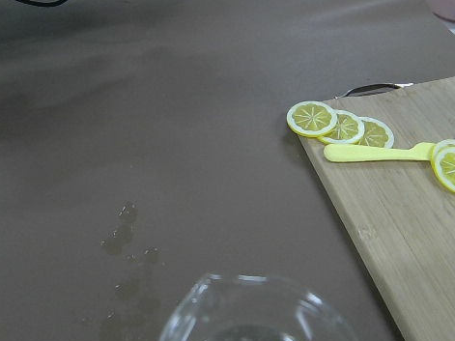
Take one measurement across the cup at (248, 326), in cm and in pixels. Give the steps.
Actual size ≈ 15.9 cm
Edges: (165, 326), (348, 326)
Apparent size = 348 − 165 = 183 px
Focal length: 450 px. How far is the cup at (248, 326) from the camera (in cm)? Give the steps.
Depth = focal length × actual size ÷ apparent size = 450 × 15.9 ÷ 183 = 39.1 cm
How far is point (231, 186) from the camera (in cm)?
48.9
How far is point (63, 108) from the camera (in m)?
0.57
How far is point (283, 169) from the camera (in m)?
0.51
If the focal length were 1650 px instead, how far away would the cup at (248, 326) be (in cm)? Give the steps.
Depth = focal length × actual size ÷ apparent size = 1650 × 15.9 ÷ 183 = 143.4 cm
